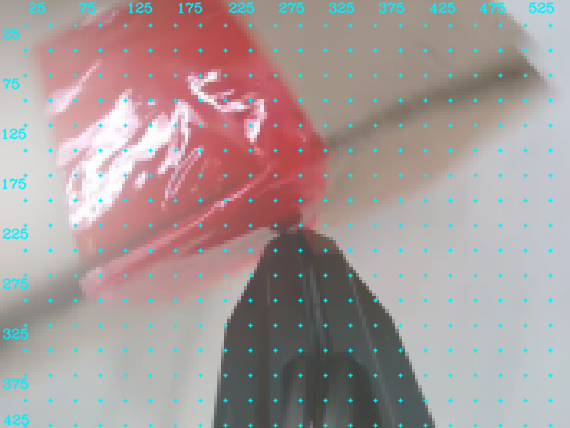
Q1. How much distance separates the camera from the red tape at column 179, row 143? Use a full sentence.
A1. The depth of the red tape at column 179, row 143 is 7.0 centimeters.

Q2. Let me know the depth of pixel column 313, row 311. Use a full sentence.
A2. By my estimate, pixel column 313, row 311 is 6.6 centimeters from the camera.

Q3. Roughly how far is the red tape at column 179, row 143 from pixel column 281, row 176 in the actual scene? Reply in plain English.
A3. Straight-line distance, the red tape at column 179, row 143 to pixel column 281, row 176: 2.1 centimeters.

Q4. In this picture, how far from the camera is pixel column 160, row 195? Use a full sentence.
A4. The range from the camera to pixel column 160, row 195 is 6.8 centimeters.

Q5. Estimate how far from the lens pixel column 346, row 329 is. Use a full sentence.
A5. Measured from the camera, pixel column 346, row 329 is 6.2 centimeters away.

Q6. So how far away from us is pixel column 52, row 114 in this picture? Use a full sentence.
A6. The picture puts pixel column 52, row 114 at a depth of 7.7 centimeters.

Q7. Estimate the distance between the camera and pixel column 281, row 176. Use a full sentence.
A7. Relative to the camera, pixel column 281, row 176 sits at a depth of 6.9 centimeters.

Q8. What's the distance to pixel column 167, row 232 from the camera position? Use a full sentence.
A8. Pixel column 167, row 232 sits 6.7 centimeters from the camera.

